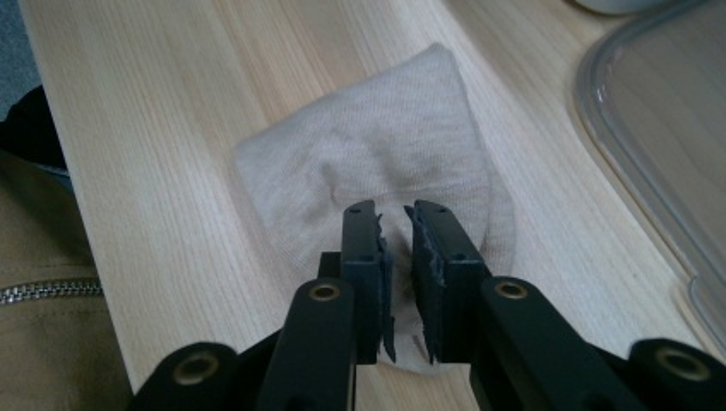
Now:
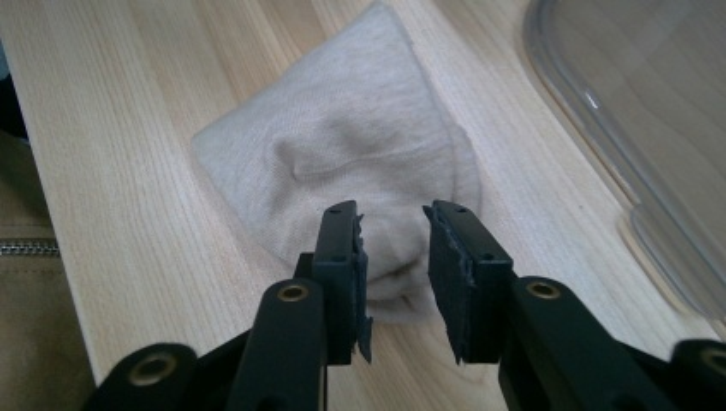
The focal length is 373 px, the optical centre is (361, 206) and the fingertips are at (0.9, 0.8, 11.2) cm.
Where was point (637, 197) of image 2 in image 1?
[694, 269]
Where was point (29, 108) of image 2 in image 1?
[65, 128]
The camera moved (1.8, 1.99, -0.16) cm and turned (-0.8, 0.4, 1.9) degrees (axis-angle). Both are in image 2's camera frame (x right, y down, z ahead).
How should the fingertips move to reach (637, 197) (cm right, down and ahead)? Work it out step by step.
In image 1: (694, 269)
Lens distortion: small
Corrected for the turn = (694, 269) rotated by (0.8, -0.4, -1.9) degrees = (690, 252)
Parallax in y = 252 − 197 = 55 px
Pixels from centre = 252 − 206 = 46 px
Depth = (focal length × move down − pixels from centre × move ahead) / parallax = (373 × 1.99 − 46 × (-0.16)) / 55 = (742.27 − (-7.36)) / 55 = 749.63 / 55 = 13.6 cm
Right of the camera = (x − centre x) × depth / focal length = (637 − 361) × 13.6 / 373 = 10.1 cm
Down from the camera = (y − centre y) × depth / focal length = (197 − 206) × 13.6 / 373 = -0.3 cm
From the fingertips = (right, down, depth) − fingertips = (10.1, -0.3, 13.6) − (0.9, 0.8, 11.2) = (9.2, -1.1, 2.4) cm
Between the fingers? no
